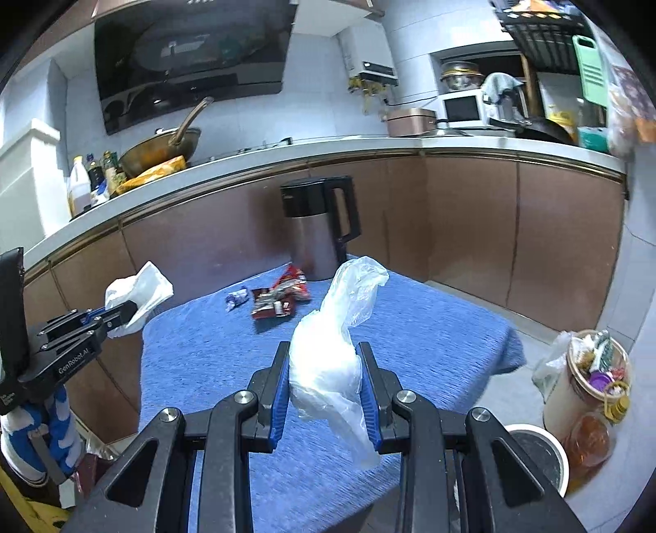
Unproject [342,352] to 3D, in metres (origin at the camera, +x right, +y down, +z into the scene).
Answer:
(0.008, 0.029, 0.106)

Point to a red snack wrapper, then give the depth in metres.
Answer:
[279, 297], 0.499 metres

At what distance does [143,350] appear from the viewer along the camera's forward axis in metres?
0.450

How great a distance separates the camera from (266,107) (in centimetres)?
103.5

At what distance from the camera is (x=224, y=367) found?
384 millimetres

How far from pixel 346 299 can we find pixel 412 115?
1.466m

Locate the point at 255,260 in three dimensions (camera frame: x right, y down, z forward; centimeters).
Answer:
(-19.6, -7.2, 70.8)

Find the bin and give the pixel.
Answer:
(537, 455)

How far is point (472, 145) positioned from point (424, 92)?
0.866m

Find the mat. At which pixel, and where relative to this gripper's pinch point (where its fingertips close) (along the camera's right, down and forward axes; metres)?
(410, 328), offset (0.142, 0.034, 0.266)

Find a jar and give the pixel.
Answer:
(591, 439)

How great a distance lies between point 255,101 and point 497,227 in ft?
4.146

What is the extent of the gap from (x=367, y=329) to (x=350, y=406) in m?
0.324

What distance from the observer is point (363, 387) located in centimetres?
9.6

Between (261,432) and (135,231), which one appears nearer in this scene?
(261,432)

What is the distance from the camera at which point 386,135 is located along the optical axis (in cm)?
146.8

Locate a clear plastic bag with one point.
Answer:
[328, 353]

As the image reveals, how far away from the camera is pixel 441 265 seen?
44.80 inches

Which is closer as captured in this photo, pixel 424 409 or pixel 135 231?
pixel 424 409

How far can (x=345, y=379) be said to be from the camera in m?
0.101

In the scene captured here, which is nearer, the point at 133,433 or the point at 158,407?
the point at 158,407

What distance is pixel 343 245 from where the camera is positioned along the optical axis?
23.71 inches
